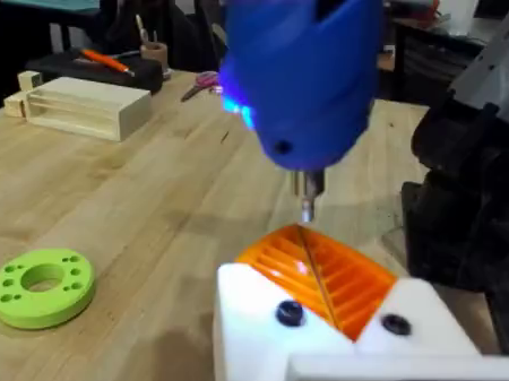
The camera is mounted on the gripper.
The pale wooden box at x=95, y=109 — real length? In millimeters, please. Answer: about 210 mm
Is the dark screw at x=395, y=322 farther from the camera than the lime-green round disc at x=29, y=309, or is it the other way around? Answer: the lime-green round disc
